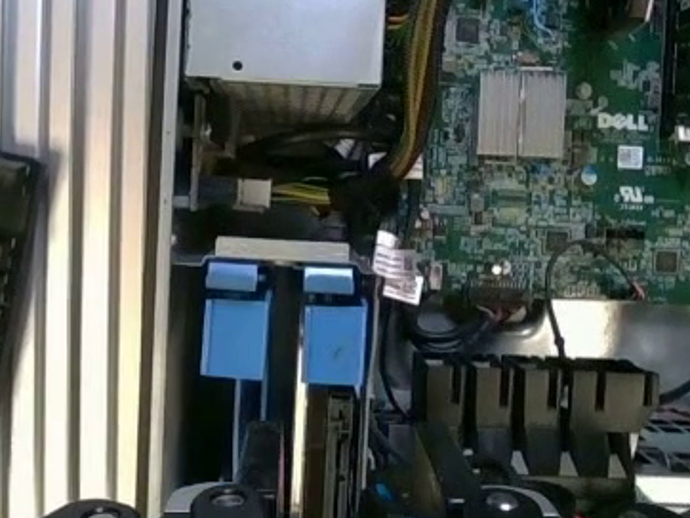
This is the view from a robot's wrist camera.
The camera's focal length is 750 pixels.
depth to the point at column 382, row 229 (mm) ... 338
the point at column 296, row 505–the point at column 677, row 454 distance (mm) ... 192
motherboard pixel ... column 599, row 132
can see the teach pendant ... no
